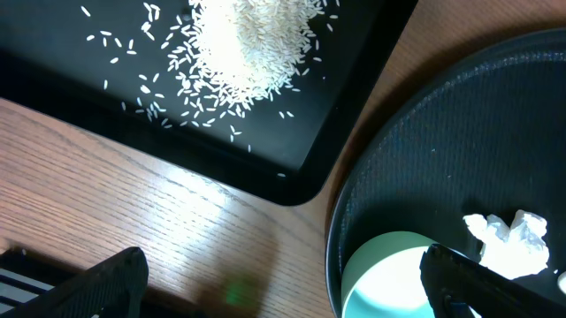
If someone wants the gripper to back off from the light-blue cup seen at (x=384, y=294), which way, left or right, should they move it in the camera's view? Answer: Left.
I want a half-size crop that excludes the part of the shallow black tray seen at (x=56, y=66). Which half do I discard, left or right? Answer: Left.
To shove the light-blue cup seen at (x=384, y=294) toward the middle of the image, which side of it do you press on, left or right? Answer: Right.
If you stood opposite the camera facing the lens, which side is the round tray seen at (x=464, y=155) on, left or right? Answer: Left.
